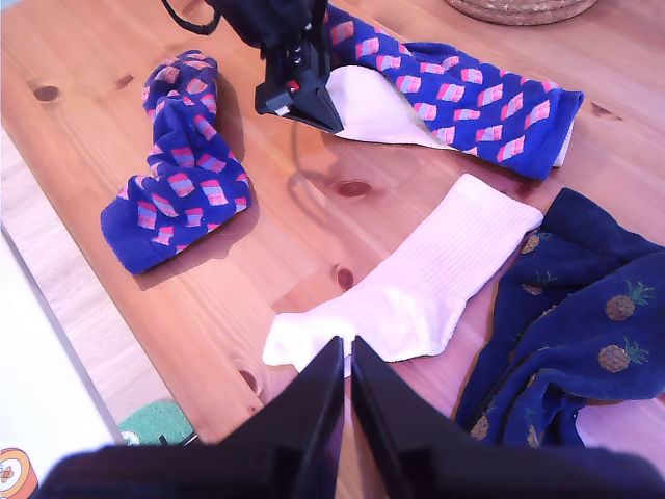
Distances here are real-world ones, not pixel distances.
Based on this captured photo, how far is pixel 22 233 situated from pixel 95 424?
19.9 centimetres

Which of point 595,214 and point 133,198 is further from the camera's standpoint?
point 133,198

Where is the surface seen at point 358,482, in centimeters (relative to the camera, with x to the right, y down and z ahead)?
(1.1, 13.5, 27.7)

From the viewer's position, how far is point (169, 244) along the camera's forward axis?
0.361m

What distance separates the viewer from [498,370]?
28.5 centimetres

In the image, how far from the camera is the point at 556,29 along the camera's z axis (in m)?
0.468

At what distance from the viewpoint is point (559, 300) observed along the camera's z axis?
30.6 centimetres

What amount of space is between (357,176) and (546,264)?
16.4 cm

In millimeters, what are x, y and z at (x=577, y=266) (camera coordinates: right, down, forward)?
(153, 9, 304)

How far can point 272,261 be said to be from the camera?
14.25 inches

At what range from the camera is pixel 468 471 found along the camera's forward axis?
0.054 m

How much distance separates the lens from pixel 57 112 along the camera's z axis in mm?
478

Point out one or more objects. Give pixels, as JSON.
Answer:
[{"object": "wicker basket", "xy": [520, 8]}]

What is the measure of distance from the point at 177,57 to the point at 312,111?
0.617 ft

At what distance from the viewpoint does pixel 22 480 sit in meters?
0.282

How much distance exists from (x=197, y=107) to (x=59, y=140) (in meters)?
0.161

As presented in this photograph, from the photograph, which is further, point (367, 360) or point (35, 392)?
point (35, 392)
